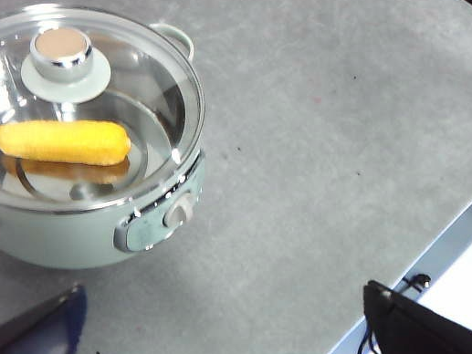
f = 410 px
the lid located at 65,94 L/R = left
the yellow corn located at 63,140 left/right of gripper = left
end effector tip to the pot located at 72,232 distance (centimeters) = 24.4
the yellow corn located at 63,140 depth (centimeters) = 39.5
